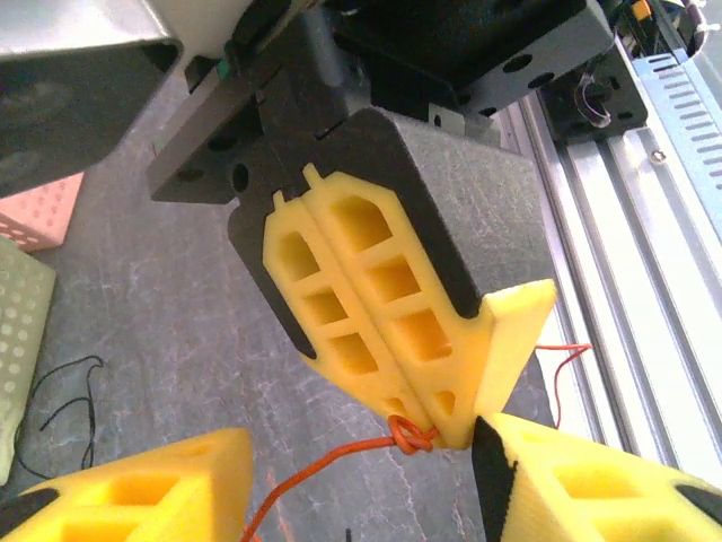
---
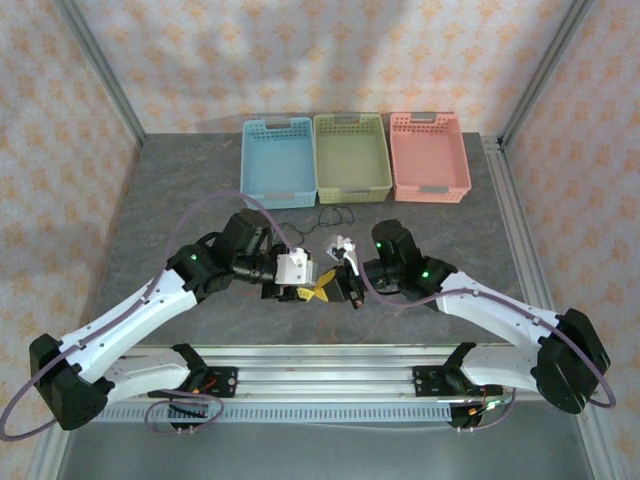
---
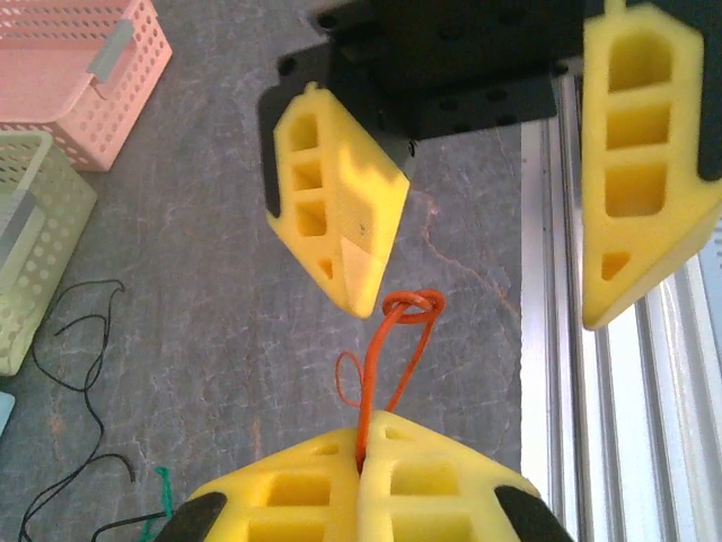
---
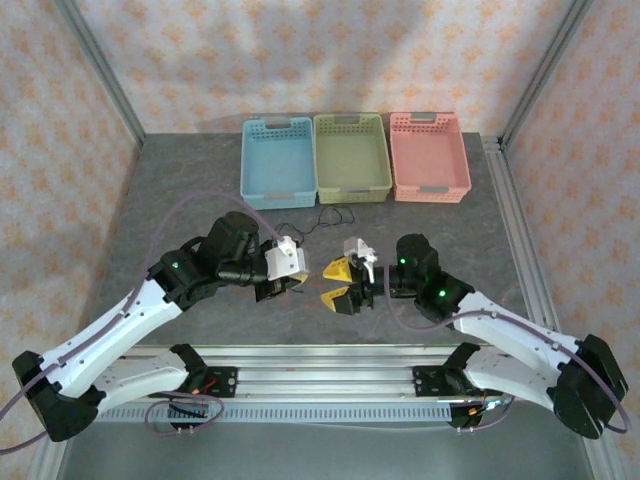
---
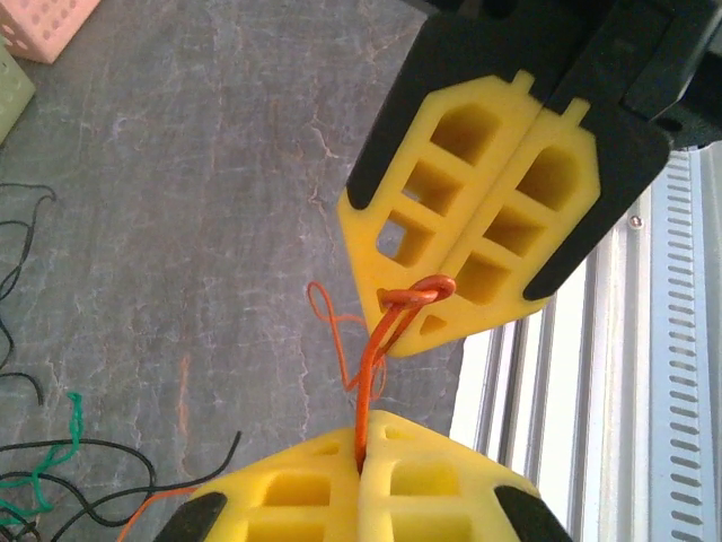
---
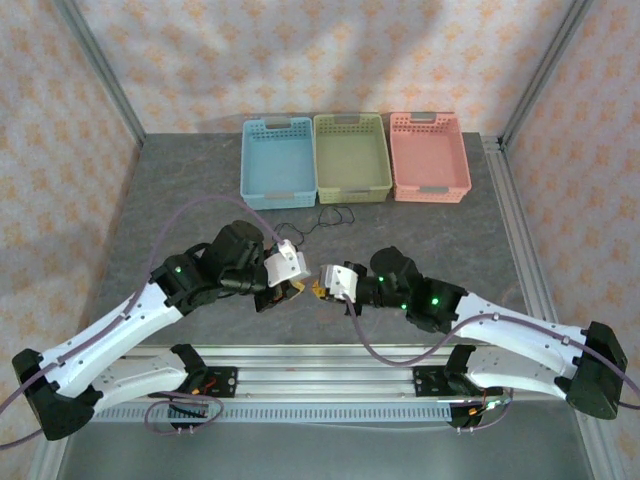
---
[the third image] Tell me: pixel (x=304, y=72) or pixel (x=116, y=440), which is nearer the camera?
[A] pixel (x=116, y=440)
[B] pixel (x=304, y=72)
B
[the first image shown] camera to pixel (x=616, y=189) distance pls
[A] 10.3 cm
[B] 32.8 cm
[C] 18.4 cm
B
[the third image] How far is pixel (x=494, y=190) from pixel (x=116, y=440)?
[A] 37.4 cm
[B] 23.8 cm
A
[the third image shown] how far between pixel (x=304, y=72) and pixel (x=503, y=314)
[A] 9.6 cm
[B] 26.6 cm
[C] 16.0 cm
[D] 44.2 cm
B
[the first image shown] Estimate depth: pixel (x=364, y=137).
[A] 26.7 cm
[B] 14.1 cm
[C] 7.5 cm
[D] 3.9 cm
C
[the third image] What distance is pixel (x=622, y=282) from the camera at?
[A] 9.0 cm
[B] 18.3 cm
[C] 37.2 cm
A
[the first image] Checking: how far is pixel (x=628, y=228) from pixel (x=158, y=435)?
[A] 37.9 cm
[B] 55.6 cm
A
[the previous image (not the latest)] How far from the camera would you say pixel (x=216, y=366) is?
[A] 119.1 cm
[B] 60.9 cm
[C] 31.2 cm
C
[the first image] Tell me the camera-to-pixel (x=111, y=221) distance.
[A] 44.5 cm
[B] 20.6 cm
A
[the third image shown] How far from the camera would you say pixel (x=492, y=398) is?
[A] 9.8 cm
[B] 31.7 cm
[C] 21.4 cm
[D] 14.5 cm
B
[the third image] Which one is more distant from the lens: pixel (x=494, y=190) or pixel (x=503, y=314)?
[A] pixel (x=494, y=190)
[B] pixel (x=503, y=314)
A
